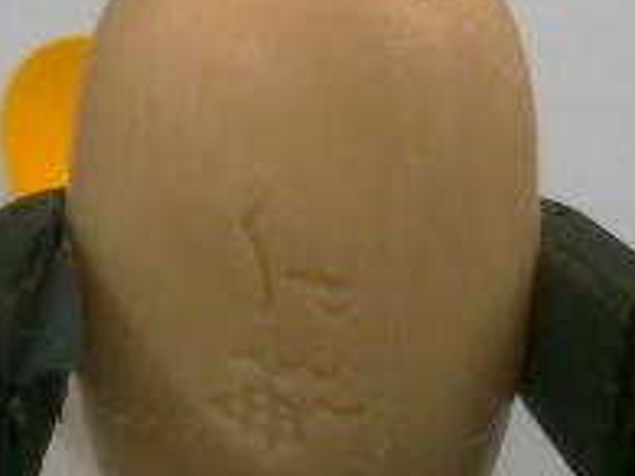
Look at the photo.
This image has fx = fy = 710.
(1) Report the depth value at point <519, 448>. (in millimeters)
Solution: Close to 236 mm.
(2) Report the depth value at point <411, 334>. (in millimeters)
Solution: Close to 80 mm.
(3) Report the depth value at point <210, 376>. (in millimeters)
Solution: Close to 79 mm.
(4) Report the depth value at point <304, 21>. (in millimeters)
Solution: Close to 72 mm.
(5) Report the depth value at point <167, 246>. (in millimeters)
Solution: Close to 76 mm.
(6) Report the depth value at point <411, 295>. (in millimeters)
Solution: Close to 79 mm.
